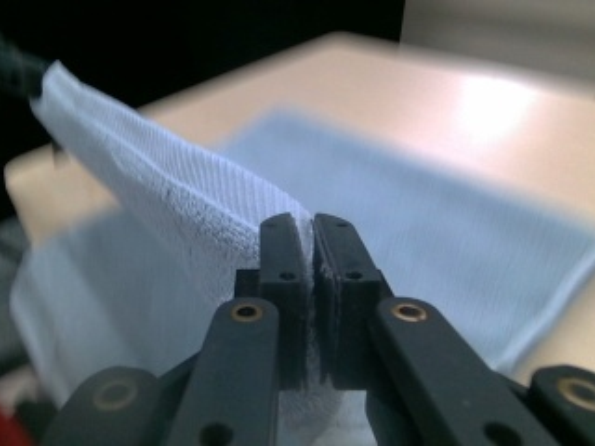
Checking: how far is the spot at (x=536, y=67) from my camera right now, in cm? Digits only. 148.0
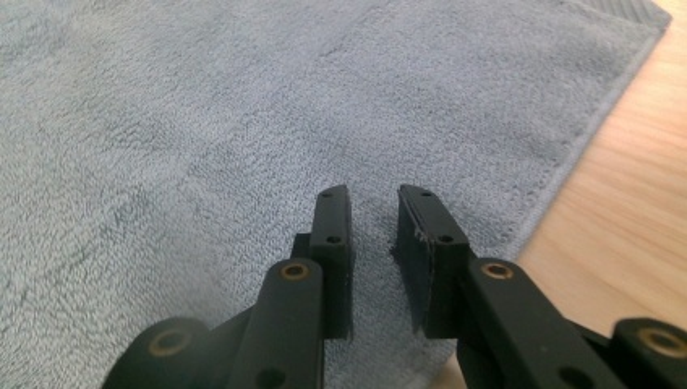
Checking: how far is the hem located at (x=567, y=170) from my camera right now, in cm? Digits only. 12.4
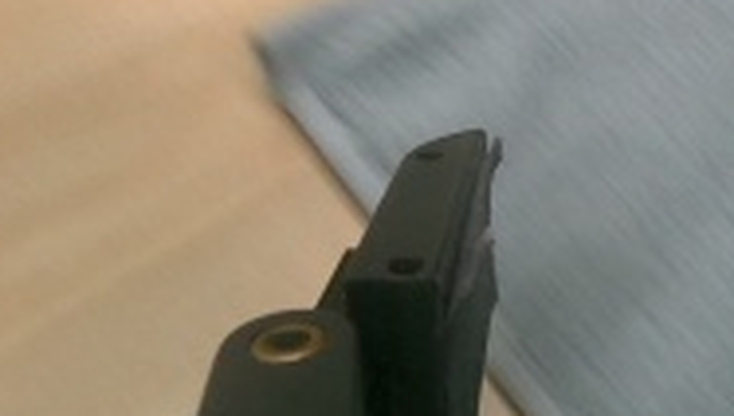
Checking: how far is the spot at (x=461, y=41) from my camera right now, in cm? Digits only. 16.9
